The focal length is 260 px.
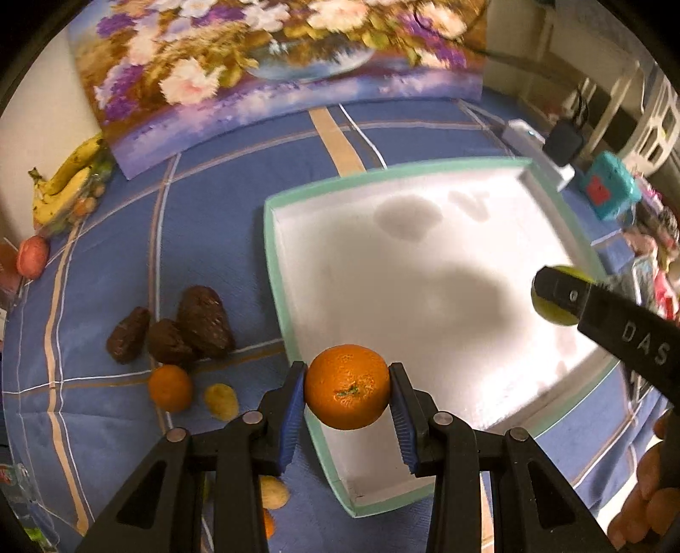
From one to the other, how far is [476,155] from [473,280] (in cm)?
17.6

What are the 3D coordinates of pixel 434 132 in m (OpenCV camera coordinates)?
(0.114, -0.209, 0.265)

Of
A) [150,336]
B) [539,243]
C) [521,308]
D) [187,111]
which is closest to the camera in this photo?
[150,336]

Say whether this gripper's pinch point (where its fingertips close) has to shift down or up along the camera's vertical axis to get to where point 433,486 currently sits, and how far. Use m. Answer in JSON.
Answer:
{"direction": "down", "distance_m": 0.082}

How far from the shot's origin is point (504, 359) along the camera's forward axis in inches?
6.64

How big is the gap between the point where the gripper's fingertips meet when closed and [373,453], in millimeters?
74

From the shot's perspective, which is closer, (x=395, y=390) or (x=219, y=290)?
(x=395, y=390)

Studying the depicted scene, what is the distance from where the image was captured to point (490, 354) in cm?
17.1

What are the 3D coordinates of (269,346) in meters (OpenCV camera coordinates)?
(-0.054, 0.035, 0.180)

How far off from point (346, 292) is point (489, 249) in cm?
13.2

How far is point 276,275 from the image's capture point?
0.556 ft

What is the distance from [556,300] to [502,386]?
81 mm

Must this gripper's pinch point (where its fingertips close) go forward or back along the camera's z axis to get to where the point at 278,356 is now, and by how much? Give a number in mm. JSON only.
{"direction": "forward", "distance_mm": 47}

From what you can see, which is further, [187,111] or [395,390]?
[187,111]

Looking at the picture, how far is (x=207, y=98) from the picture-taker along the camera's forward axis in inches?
8.92

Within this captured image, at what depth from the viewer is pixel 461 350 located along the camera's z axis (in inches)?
6.80

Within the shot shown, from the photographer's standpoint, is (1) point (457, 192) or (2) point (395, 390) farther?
(1) point (457, 192)

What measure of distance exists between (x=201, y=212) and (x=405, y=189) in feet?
0.652

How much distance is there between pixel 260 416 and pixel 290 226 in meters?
0.168

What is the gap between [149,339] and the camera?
0.156 metres

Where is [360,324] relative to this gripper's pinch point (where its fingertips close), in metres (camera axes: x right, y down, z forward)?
(0.012, -0.017, 0.051)

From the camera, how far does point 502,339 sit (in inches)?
6.84

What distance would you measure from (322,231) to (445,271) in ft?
0.341

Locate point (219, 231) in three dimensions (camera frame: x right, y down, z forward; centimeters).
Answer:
(-11.4, -6.2, 21.4)

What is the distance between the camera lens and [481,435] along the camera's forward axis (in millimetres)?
70

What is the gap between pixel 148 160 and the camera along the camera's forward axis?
0.257 metres

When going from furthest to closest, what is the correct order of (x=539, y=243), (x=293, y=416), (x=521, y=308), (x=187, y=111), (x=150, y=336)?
(x=187, y=111) → (x=539, y=243) → (x=521, y=308) → (x=150, y=336) → (x=293, y=416)
